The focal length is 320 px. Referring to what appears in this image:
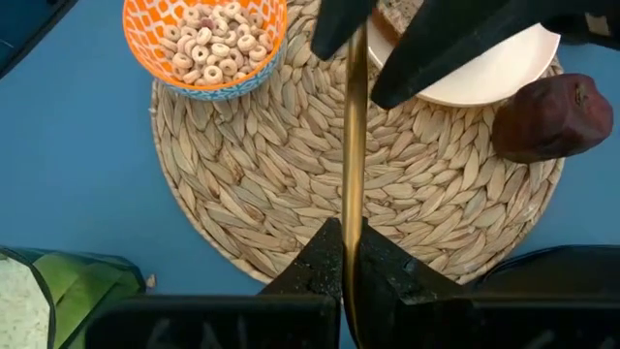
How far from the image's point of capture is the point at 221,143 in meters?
0.265

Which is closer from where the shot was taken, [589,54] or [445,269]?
[445,269]

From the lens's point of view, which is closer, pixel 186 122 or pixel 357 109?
pixel 357 109

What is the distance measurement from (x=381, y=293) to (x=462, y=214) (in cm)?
22.4

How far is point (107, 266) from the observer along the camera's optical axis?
21.8cm

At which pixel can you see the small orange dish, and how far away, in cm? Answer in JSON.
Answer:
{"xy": [209, 48], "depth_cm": 24.2}

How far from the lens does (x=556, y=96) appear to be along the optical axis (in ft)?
0.677

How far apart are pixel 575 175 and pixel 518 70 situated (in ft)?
0.353

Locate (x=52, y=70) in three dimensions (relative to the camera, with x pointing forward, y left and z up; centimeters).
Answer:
(28.4, 23.7, 9.8)

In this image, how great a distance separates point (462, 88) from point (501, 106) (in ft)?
0.138

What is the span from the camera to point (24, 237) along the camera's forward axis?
0.254 m

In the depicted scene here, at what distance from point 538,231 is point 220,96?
28.4cm

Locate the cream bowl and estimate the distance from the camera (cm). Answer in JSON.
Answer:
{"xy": [484, 72], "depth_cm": 27.6}

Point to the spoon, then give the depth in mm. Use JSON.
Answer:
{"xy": [354, 145], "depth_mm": 91}

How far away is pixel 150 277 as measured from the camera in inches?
9.78

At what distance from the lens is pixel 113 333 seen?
1.42 inches

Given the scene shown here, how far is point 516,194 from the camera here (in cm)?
26.5

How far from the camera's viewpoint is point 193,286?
0.818 feet

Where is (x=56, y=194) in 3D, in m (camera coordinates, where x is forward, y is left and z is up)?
(0.262, 0.215, -0.015)
